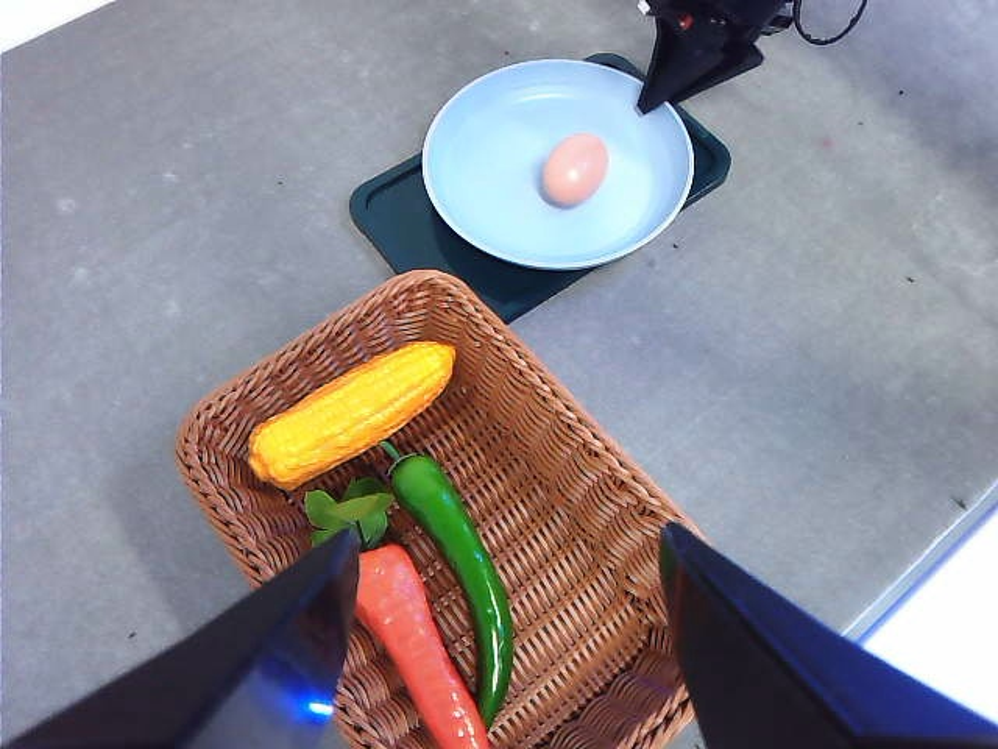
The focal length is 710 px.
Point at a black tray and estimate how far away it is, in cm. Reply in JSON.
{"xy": [392, 227], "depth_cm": 54.5}
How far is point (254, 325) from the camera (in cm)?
51.3
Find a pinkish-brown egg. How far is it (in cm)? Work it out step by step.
Pixel: (573, 169)
Endpoints: (547, 197), (602, 142)
Size in pixels = sqrt((602 - 547)^2 + (197 - 142)^2) = 78 px
Real size: about 6.0 cm
Depth = focal length * real size / size in pixels = 710 * 6.0 / 78 = 54.6 cm
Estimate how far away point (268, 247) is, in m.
0.545
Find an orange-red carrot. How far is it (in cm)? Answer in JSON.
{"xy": [407, 638], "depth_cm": 37.3}
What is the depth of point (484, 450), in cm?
45.2
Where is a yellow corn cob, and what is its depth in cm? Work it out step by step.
Pixel: (351, 414)
Endpoints: (252, 470), (456, 354)
Size in pixels = sqrt((456 - 252)^2 + (470 - 354)^2) = 235 px
Real size: about 13.9 cm
Depth = focal length * real size / size in pixels = 710 * 13.9 / 235 = 42.0 cm
